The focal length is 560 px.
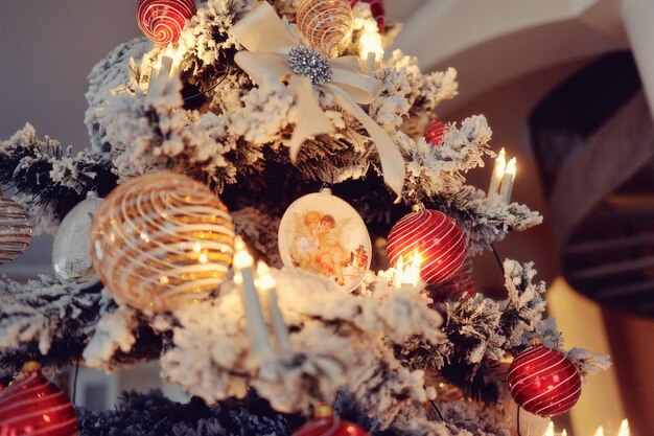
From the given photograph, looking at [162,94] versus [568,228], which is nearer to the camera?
[162,94]

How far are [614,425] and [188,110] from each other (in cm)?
253

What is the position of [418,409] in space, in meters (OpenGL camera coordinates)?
(0.12, -0.25, -0.75)

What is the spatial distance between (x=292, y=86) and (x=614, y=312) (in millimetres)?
3158

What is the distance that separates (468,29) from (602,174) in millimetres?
1227

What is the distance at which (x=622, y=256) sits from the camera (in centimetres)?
285

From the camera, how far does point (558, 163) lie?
2.99m

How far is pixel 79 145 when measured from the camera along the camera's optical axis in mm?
1386

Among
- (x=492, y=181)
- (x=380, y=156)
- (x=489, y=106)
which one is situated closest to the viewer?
(x=380, y=156)

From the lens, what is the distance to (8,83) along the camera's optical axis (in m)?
1.16

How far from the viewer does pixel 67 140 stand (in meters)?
1.36

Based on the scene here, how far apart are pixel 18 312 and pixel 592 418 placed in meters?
2.83

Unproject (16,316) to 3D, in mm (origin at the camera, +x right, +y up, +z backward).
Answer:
(-302, -95, -544)

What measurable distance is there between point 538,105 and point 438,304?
235 centimetres

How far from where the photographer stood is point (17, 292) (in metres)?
0.62

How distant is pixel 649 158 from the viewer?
6.77ft

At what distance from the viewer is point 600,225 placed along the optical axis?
266cm

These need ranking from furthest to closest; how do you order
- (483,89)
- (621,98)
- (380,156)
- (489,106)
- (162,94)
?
(621,98)
(489,106)
(483,89)
(380,156)
(162,94)

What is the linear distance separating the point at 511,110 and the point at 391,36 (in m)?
1.72

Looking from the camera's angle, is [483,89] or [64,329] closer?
[64,329]

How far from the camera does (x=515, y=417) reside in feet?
3.00

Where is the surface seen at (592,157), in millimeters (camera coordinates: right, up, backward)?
(1187, 271, -2504)
